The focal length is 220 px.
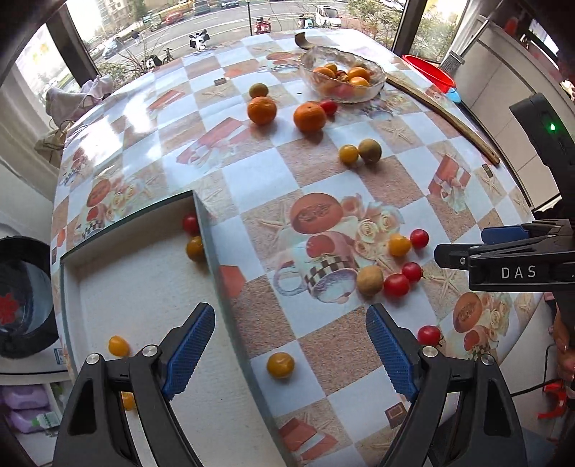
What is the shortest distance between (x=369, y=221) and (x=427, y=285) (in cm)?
9.0

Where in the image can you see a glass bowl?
[377,89]

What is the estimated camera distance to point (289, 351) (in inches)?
6.95

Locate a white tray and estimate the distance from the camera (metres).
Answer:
[143,287], 0.185 metres

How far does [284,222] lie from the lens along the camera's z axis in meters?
0.210

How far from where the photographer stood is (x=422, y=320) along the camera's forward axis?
18.2cm

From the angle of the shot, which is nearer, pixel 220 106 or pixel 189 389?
pixel 189 389

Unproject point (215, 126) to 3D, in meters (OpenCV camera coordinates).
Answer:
(-0.097, -0.156, 0.249)

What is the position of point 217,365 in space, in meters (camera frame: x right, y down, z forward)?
(-0.063, 0.105, 0.166)

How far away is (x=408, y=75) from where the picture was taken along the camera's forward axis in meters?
0.304

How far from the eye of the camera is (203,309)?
0.104 metres

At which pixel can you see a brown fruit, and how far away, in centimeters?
(369, 280), 17.6 centimeters

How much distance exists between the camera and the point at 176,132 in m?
0.249

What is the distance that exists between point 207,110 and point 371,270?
11.71 inches

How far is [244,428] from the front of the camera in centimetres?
14.7

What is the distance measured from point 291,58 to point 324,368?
1.583 ft

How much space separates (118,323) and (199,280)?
0.113 metres

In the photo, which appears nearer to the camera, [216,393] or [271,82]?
[216,393]

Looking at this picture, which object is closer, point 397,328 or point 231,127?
point 397,328

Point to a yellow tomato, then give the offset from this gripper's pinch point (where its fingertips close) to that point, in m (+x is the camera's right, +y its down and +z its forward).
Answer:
[280,364], offset (-0.007, 0.059, 0.026)

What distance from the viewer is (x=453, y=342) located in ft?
0.562
